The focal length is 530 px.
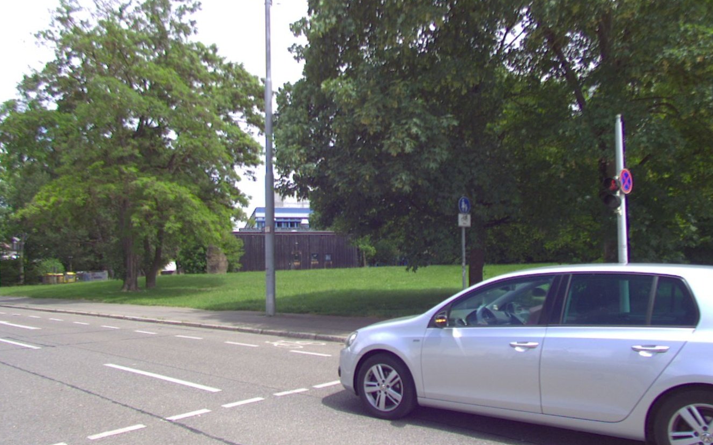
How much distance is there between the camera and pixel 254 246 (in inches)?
2197

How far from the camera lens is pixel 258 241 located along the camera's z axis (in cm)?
5594

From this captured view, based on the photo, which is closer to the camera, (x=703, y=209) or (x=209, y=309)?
(x=703, y=209)

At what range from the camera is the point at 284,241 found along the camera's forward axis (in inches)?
2230

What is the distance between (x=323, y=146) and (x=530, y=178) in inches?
259

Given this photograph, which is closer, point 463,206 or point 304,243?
point 463,206

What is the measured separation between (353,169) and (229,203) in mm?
23225

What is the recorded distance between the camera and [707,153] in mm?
14542

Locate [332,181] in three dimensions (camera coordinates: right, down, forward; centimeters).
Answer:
(-62, -100, 1354)

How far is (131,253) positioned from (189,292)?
472 cm

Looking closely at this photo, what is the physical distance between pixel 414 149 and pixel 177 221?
1670cm

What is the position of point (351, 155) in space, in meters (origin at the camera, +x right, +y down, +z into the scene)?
(-0.12, -1.55, 12.84)

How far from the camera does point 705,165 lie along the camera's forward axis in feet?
46.0

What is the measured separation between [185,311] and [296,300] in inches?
165

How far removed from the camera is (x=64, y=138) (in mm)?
26690

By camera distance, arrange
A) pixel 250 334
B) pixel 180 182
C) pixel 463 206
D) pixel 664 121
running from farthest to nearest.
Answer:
pixel 180 182 > pixel 463 206 > pixel 250 334 > pixel 664 121

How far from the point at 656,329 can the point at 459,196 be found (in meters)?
9.75

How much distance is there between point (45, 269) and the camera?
66498 mm

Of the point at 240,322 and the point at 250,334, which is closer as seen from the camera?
the point at 250,334

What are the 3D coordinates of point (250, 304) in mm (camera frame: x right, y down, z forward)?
(-3815, 2869, 18953)

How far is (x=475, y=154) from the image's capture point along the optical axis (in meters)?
13.9

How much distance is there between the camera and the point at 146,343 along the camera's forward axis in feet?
34.7

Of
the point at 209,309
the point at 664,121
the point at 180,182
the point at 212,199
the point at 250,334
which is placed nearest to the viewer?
the point at 664,121
